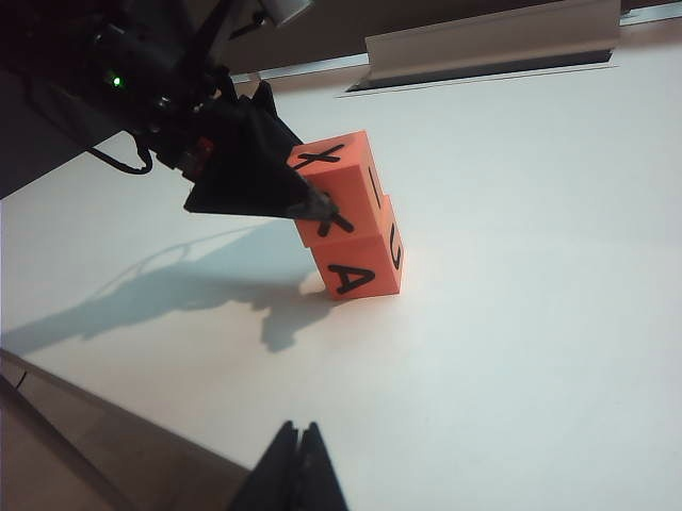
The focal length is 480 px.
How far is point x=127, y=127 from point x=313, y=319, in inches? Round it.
It comes to 7 in.

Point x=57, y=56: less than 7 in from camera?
no

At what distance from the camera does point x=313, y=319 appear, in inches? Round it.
Roughly 13 in from the viewpoint.

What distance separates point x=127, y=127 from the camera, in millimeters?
Estimated at 270 mm.

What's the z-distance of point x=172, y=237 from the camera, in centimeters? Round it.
Maybe 51 cm.

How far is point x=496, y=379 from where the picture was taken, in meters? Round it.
Maybe 0.25 m.

